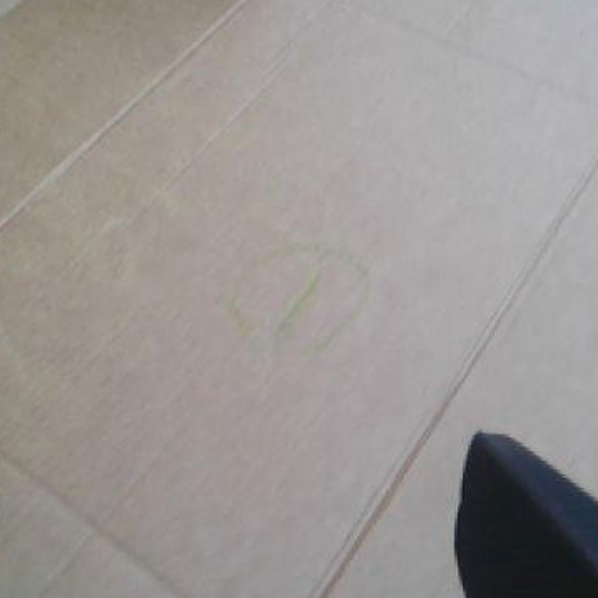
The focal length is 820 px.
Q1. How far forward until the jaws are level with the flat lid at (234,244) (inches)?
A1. Roughly 8.3 in.

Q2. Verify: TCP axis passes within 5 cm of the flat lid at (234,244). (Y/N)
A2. Y.

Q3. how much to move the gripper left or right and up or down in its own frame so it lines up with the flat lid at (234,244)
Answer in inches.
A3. Right 0.2 in and down 1.4 in.

